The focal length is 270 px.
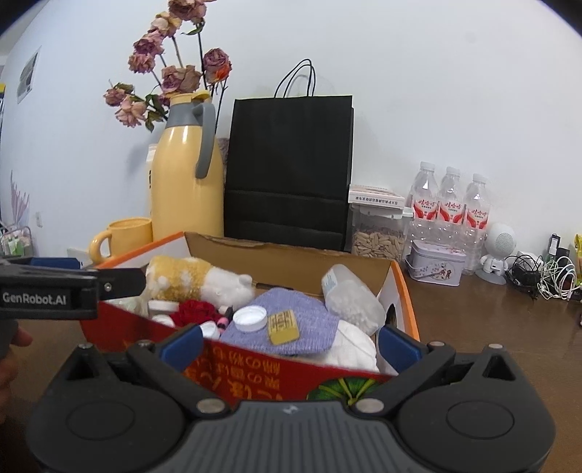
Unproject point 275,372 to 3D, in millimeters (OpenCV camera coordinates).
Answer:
(-10, 69, 161)

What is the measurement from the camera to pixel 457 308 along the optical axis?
0.370 m

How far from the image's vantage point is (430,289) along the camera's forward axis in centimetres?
43.7

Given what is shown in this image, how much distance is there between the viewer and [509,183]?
46.5cm

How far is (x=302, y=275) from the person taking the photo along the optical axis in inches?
15.14

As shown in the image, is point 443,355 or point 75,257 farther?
point 75,257

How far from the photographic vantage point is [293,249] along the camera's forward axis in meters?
0.375

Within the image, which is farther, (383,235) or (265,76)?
(265,76)

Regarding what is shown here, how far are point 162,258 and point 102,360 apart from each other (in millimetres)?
234

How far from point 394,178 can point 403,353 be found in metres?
0.533

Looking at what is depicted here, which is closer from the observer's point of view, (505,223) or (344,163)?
(344,163)

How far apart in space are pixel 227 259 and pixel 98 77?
100.0 cm

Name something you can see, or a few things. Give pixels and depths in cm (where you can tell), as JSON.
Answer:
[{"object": "red cardboard box", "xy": [255, 375], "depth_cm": 16.7}, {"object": "clear bottle", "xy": [349, 298]}, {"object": "small yellow block", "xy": [284, 326], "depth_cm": 19.6}, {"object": "purple cloth", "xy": [302, 320]}, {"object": "seed jar", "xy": [378, 233], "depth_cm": 47.4}, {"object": "white cap", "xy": [250, 318], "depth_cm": 22.8}]

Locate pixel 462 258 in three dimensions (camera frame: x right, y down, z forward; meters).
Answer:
(0.320, -0.008, 0.437)

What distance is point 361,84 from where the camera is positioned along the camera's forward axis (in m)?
0.499

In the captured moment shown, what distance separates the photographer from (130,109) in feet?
1.370

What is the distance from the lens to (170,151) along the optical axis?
0.396 m

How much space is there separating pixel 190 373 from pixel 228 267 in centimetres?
24.0
